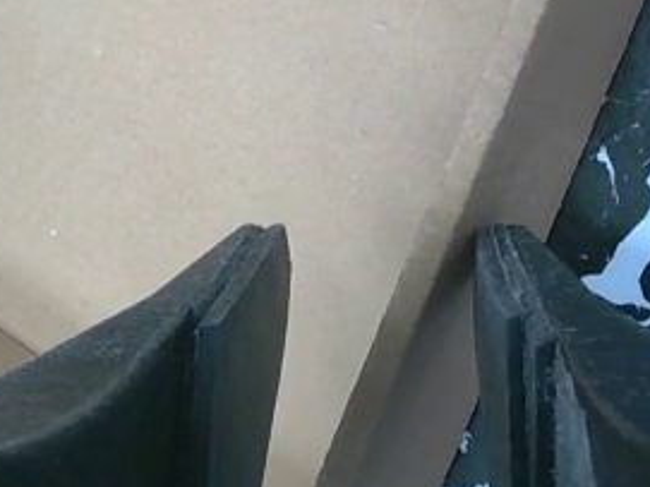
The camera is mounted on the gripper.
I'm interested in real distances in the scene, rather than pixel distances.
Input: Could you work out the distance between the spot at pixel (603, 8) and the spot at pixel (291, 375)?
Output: About 11.3 centimetres
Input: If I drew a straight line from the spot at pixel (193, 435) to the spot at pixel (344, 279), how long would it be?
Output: About 11.3 centimetres
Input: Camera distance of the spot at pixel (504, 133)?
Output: About 13.8 centimetres
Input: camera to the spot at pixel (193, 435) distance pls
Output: About 10.4 centimetres
